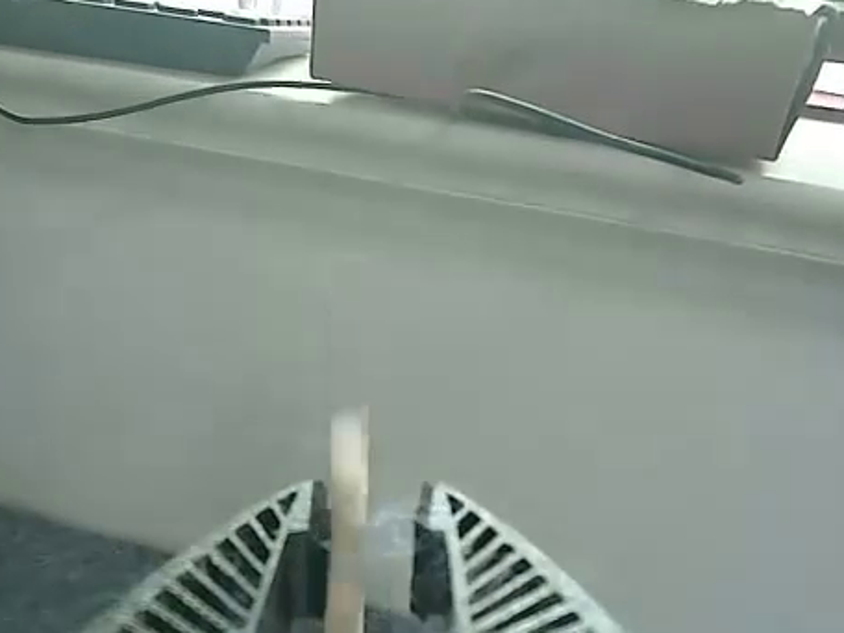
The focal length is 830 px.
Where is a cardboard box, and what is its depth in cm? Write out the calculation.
Location: (704, 76)
Opposite edges: (313, 27), (809, 85)
Apparent span = √((809 − 313)² + (85 − 27)²) = 499 px
True span ≈ 18.0 cm
Distance from the camera = focal length × true span / apparent span = 830 × 18.0 / 499 = 29.9 cm
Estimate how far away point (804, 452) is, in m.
0.360
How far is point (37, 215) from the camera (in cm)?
42.3
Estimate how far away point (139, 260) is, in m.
0.417
